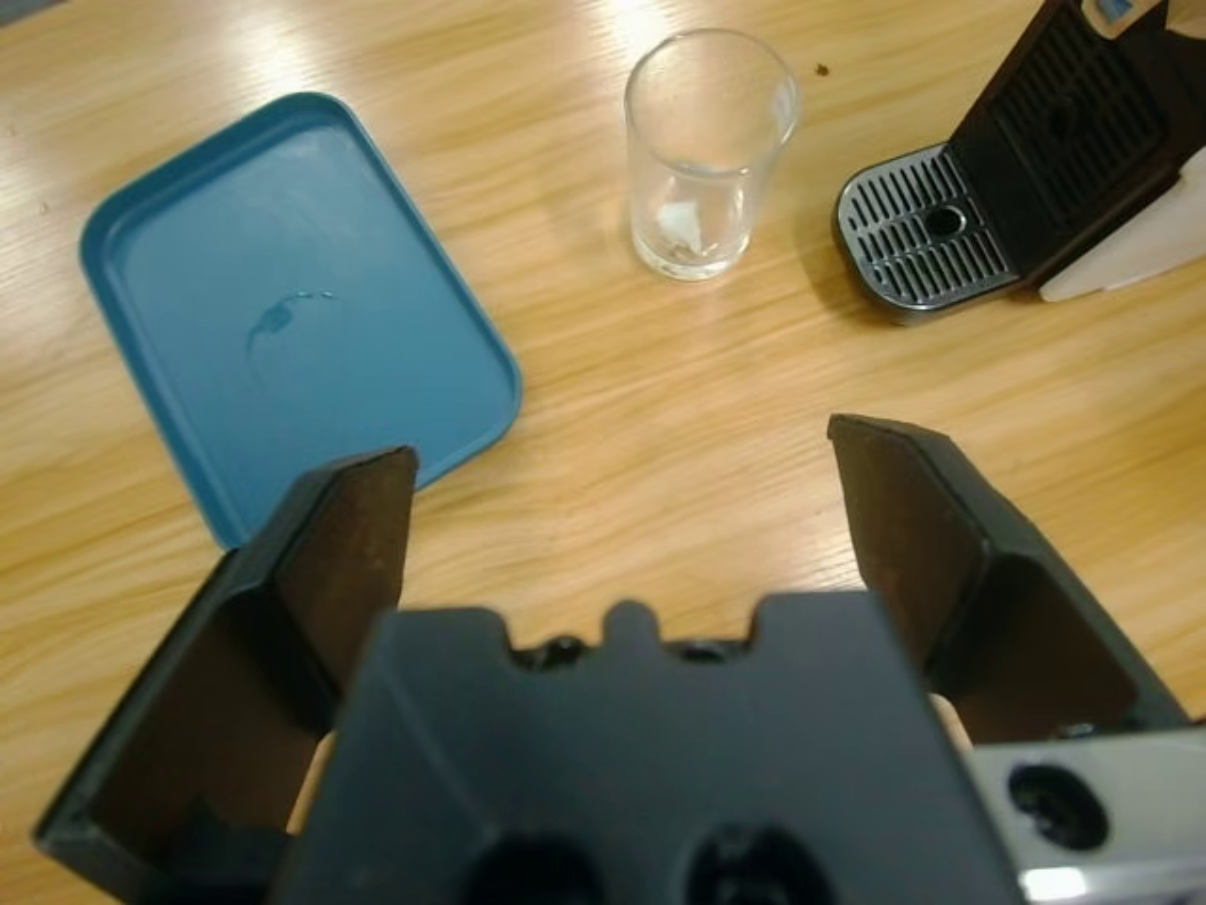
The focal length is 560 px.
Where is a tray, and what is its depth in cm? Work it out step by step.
Position in the image: (285, 330)
Edge pixels: (147, 408), (437, 243)
Size in pixels = √((437 - 147)² + (408 - 243)²) = 334 px
True size ≈ 17.2 cm
Distance from the camera = focal length × true size / size in pixels = 560 × 17.2 / 334 = 28.8 cm
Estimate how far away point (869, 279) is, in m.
0.276
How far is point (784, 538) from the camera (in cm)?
28.0
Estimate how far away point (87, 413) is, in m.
0.292
